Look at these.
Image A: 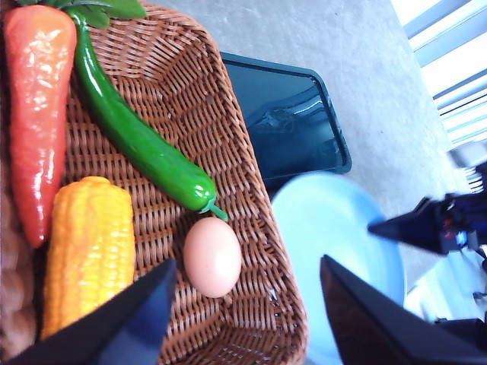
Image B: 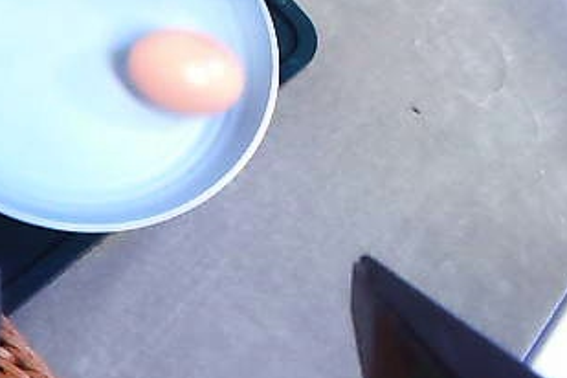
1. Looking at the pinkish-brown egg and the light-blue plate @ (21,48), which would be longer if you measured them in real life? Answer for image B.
the light-blue plate
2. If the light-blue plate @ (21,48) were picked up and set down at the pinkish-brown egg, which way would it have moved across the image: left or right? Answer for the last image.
right
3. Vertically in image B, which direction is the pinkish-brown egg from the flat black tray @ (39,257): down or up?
up
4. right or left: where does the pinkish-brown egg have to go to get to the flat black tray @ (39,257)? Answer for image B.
left
